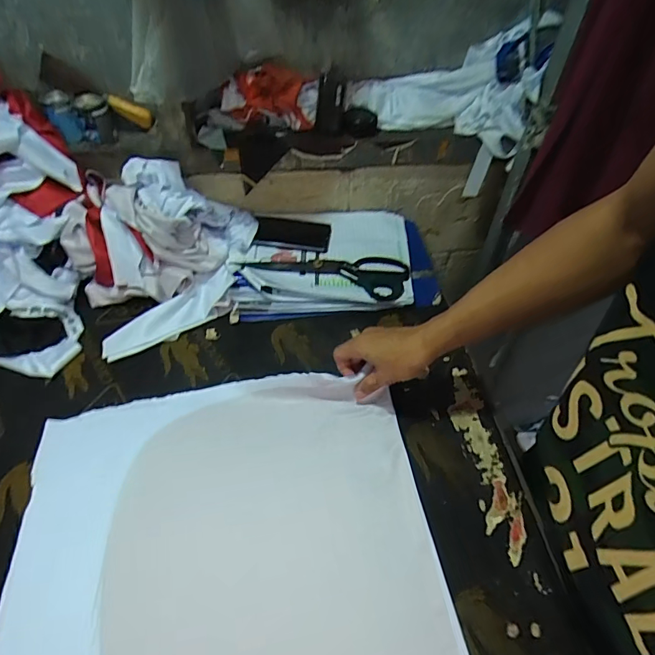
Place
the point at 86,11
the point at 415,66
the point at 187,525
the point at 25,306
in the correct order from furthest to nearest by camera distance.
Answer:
the point at 415,66 → the point at 25,306 → the point at 86,11 → the point at 187,525

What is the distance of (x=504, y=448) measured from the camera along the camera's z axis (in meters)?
0.58

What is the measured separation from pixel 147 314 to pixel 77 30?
1.330 feet

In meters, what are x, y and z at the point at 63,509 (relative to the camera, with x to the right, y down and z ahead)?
(-0.309, 0.213, 0.521)

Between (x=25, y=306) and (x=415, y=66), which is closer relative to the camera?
(x=25, y=306)

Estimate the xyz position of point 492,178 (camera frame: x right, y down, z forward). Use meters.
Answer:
(0.311, -0.282, 0.842)

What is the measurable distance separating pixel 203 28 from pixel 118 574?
0.65m

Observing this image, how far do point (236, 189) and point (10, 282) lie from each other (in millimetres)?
395

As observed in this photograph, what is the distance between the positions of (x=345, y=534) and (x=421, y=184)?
63.5 cm

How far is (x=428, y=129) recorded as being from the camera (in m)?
0.79

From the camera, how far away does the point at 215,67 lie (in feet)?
2.46

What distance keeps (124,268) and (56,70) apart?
0.998ft

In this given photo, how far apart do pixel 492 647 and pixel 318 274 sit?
0.54m

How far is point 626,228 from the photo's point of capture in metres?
0.42

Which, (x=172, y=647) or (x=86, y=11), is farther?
(x=86, y=11)

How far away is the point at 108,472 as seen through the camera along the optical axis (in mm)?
551

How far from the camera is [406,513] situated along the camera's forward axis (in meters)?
0.52

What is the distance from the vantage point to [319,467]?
55.7 centimetres

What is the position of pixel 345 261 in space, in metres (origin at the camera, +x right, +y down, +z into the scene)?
(0.031, -0.114, 0.768)

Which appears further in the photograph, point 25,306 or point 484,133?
point 484,133

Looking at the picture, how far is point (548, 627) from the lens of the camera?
17.66 inches

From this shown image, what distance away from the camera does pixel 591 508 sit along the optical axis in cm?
33.2

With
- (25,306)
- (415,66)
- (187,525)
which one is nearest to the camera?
(187,525)
